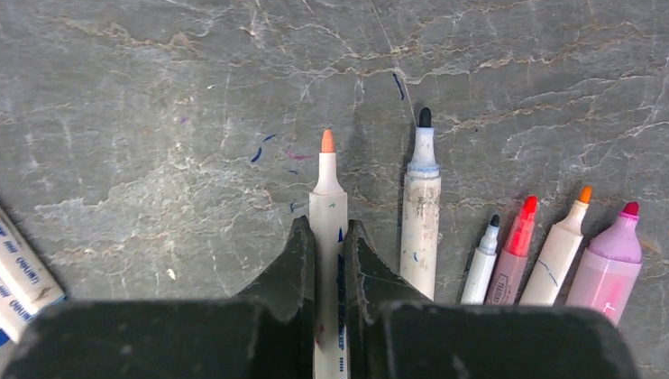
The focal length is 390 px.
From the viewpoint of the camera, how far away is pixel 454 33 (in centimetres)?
15.0

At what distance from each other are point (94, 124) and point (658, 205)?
0.800 ft

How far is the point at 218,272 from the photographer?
0.17m

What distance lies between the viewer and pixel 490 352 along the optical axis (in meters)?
0.03

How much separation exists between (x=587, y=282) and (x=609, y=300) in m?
0.01

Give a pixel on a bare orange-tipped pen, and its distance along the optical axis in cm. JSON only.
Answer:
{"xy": [327, 187], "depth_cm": 12.9}

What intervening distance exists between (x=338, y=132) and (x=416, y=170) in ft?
0.11

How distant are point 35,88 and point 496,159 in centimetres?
18.6

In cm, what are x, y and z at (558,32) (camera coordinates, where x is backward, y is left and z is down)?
(-15.1, -8.9, -6.2)

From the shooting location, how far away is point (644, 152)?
166mm

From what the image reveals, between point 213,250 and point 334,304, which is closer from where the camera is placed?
point 334,304

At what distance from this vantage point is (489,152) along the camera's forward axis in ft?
0.54

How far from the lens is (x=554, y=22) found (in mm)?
150

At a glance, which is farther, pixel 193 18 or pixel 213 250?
pixel 213 250

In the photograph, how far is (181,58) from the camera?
0.15m

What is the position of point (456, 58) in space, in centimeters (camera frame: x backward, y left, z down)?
(-15.2, -4.8, -5.2)

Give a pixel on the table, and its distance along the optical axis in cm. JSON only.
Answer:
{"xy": [138, 101], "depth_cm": 15.1}

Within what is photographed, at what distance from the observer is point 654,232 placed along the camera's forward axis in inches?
6.94

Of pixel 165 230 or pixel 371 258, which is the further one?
pixel 165 230
